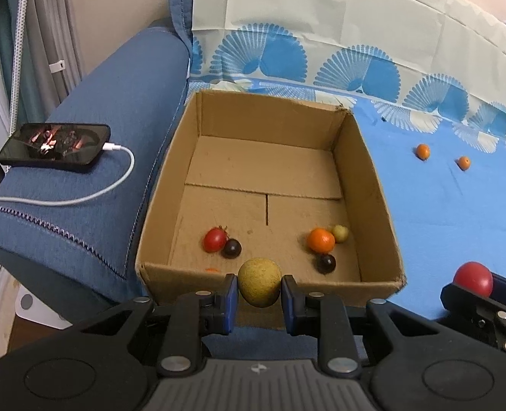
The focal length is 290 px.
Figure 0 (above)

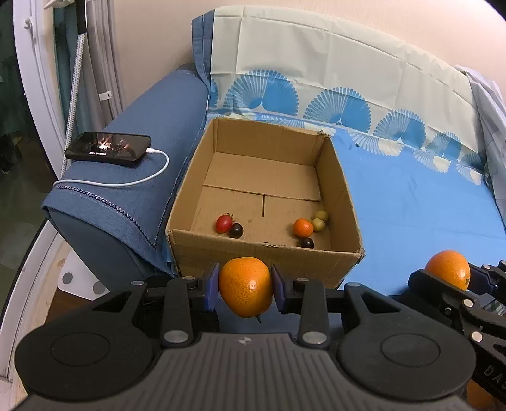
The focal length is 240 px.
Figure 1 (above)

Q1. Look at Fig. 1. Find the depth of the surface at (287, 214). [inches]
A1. Roughly 18.8 inches from the viewpoint.

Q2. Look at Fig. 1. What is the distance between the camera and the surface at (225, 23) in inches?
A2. Around 23.5 inches.

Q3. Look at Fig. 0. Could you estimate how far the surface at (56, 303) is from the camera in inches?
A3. Approximately 11.9 inches.

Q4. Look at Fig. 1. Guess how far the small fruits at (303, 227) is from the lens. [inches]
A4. The small fruits at (303, 227) sit about 16.2 inches away.

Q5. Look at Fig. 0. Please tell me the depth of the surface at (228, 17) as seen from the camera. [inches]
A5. Its depth is about 23.8 inches.

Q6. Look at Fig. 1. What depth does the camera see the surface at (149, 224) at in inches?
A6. I'd estimate 13.6 inches.

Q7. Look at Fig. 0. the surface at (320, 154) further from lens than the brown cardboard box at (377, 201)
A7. Yes.

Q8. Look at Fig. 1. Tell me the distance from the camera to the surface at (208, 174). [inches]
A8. Roughly 20.8 inches.

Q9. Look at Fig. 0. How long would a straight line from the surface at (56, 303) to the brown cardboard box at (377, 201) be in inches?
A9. Around 18.0 inches, point to point.

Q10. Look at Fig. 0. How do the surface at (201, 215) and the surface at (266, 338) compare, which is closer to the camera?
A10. The surface at (266, 338) is nearer the lens.

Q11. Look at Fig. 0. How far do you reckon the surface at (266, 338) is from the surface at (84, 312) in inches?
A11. roughly 9.8 inches

